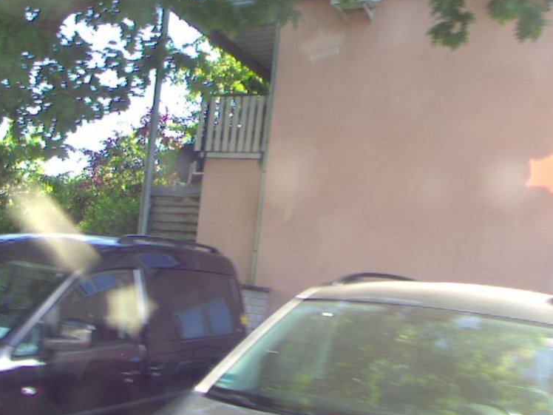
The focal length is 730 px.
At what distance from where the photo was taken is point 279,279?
1239 centimetres

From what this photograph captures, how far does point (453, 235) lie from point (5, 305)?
7319mm

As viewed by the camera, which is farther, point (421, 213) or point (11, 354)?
point (421, 213)

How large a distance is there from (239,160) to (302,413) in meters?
10.5

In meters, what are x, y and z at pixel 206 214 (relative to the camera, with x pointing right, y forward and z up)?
(-1.30, 13.46, -0.14)

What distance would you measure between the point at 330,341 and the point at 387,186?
7.78 metres

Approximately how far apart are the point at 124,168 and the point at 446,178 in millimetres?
16307

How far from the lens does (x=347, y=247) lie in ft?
39.3

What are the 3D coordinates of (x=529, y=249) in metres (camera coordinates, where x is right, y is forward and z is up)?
(3.60, 10.83, -0.61)

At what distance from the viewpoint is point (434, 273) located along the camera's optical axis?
11.3m

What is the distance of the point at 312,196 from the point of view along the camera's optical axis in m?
12.4

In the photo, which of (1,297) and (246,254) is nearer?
(1,297)

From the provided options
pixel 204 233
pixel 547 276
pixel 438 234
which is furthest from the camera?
pixel 204 233

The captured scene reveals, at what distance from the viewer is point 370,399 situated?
4.32m

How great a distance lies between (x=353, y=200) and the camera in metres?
12.1

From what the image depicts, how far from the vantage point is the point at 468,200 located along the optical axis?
11310 mm

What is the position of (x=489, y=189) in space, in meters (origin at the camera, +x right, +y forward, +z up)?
(3.11, 11.22, 0.23)

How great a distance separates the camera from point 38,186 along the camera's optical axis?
28.4 m

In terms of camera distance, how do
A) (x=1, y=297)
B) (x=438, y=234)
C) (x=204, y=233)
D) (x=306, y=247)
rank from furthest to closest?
(x=204, y=233) → (x=306, y=247) → (x=438, y=234) → (x=1, y=297)

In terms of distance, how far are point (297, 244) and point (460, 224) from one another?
8.67 feet

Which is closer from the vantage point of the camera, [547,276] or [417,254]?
[547,276]

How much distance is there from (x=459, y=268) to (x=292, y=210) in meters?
2.91

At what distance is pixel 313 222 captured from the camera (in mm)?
12293
